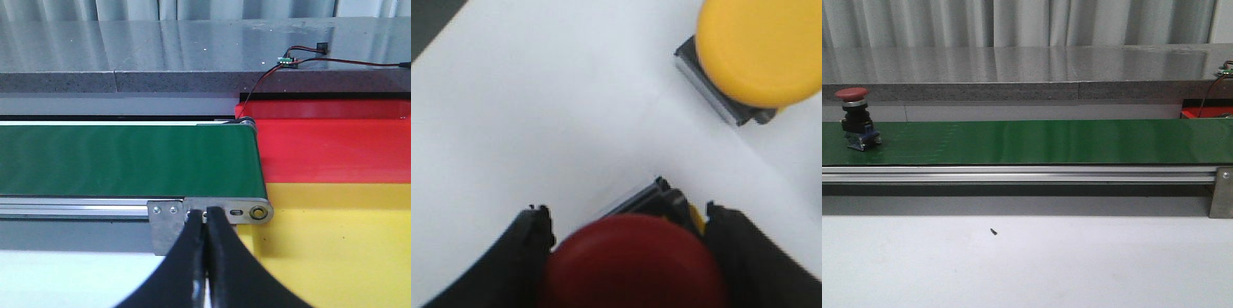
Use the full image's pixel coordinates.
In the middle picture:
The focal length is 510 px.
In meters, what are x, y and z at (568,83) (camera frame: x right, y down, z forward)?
(-0.019, -0.029, 0.208)

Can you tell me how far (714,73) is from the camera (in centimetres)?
13.0

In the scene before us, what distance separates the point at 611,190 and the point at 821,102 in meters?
0.090

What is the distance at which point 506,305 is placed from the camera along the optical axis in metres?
0.076

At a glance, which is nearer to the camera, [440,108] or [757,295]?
[757,295]

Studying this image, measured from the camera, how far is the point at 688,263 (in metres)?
0.095

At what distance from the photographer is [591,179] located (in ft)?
0.683

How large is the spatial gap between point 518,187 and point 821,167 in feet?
0.395

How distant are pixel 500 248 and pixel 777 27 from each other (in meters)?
0.085

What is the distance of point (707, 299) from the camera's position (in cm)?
9.4

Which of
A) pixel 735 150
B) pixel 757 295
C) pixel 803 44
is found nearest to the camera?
pixel 757 295

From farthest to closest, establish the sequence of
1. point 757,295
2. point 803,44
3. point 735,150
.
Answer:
point 735,150, point 803,44, point 757,295

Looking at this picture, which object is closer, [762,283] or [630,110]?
[762,283]

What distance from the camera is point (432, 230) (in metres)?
0.213

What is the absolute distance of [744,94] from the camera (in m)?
0.130

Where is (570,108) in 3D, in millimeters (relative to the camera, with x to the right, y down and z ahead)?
(-19, -19, 208)

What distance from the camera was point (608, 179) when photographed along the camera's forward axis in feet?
0.682

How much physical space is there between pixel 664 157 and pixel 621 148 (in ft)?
0.058

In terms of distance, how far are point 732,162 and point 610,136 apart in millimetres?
50

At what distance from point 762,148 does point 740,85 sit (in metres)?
0.080

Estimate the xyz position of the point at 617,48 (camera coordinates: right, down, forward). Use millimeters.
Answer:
(0, -43, 206)

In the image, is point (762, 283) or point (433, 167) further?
point (433, 167)

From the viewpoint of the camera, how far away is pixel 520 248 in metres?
0.093
